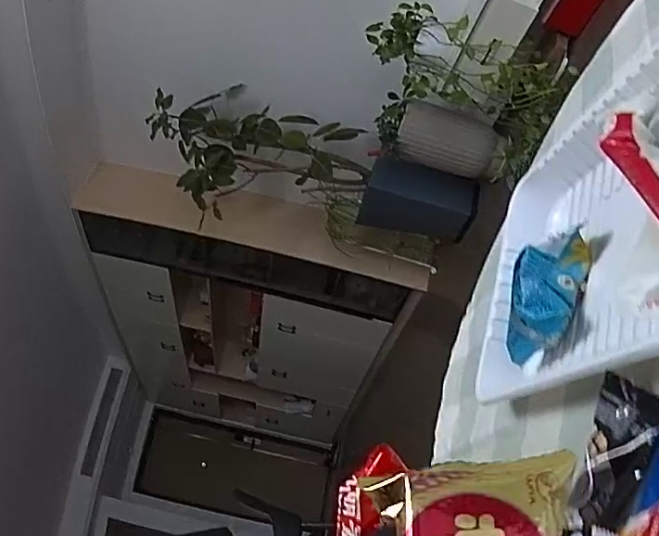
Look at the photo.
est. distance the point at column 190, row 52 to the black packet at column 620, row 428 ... 304.1cm
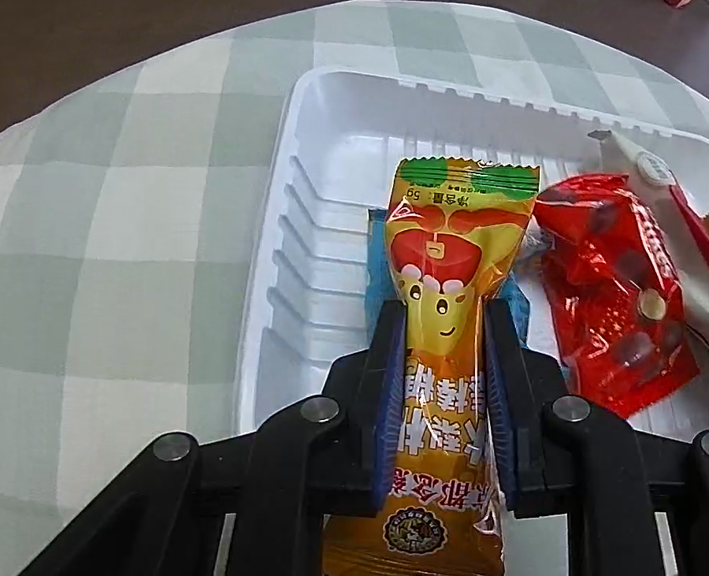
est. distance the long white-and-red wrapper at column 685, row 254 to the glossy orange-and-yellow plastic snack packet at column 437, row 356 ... 16.4cm
